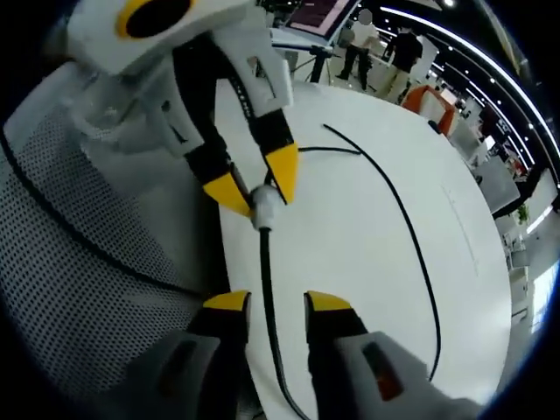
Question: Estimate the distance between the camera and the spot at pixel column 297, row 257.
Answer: 0.214 meters

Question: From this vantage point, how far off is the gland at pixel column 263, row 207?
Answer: 0.124 meters

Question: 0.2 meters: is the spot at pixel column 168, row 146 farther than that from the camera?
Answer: nope

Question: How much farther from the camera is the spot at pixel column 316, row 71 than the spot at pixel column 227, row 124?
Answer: 0.224 meters

